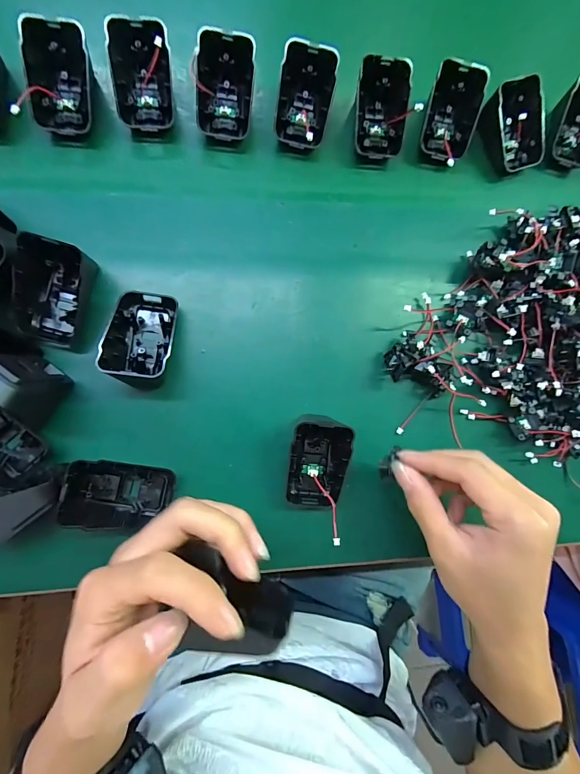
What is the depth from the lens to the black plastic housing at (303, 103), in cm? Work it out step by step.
Edge pixels: (316, 43), (294, 152)
True size parallel to the image plane ~ 9.2 cm
Apparent size = sqrt((316 - 294)**2 + (152 - 43)**2) = 111 px
Focal length ~ 370 px
Depth = focal length * true size / apparent size = 370 * 9.2 / 111 = 30.7 cm
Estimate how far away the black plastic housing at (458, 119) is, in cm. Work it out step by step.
Edge pixels: (466, 61), (437, 166)
True size parallel to the image plane ~ 9.4 cm
Apparent size = sqrt((466 - 437)**2 + (166 - 61)**2) = 109 px
Depth = focal length * true size / apparent size = 370 * 9.4 / 109 = 31.9 cm
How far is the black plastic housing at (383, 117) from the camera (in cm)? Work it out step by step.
Edge pixels: (387, 57), (375, 166)
True size parallel to the image plane ~ 9.3 cm
Apparent size = sqrt((387 - 375)**2 + (166 - 57)**2) = 110 px
Depth = focal length * true size / apparent size = 370 * 9.3 / 110 = 31.3 cm
